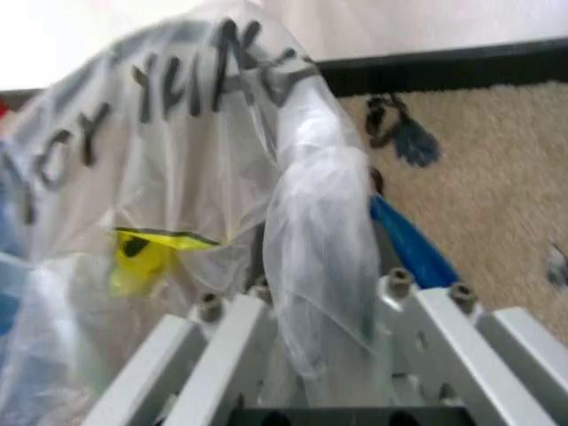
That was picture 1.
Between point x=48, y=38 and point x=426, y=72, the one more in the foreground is point x=426, y=72.
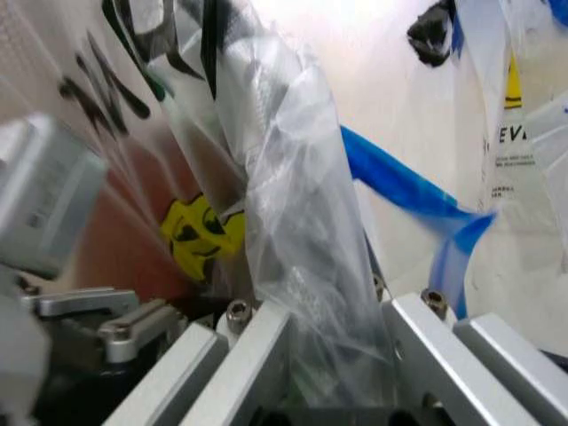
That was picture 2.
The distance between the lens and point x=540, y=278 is 0.392 meters.
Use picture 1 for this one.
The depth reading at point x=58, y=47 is 0.518 meters.
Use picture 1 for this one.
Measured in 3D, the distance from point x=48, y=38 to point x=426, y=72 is 0.623 meters.
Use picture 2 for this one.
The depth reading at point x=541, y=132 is 0.300 meters.
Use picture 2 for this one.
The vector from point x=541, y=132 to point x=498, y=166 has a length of 0.081 meters.
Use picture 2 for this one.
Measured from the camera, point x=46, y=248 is 0.101 meters away.
